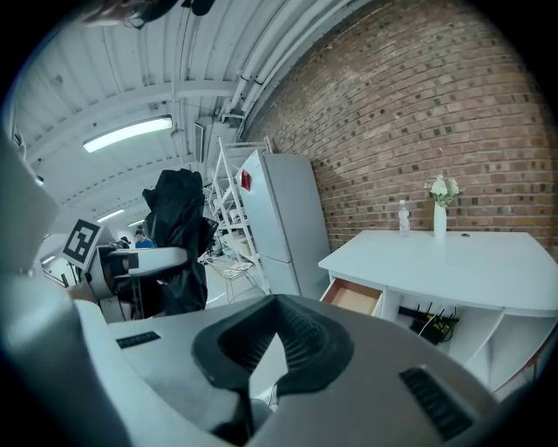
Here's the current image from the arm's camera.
Input: Distance of the spot at pixel (x=176, y=227) from the lens? In cm, please. Leave out the unit.
Output: 15.5
Input: What is the depth value of the spot at pixel (x=324, y=255)? In cm, please. Leave out the unit.
Output: 119.0
Input: Please report the distance between the lens and the spot at pixel (x=302, y=326). In cm, please. Leave out the unit.
Output: 7.1
Input: Distance of the spot at pixel (x=228, y=208) from the lens? In cm, please. Leave out the unit.
Output: 211.8
Input: Hey, which is nearer the camera, the spot at pixel (x=222, y=182) or the spot at pixel (x=350, y=186)?
Output: spot at pixel (x=350, y=186)
Input: Based on this photo, what's the distance between the spot at pixel (x=176, y=227) and the spot at pixel (x=302, y=326)? In cm, please. Leave out the unit.
Output: 18.6
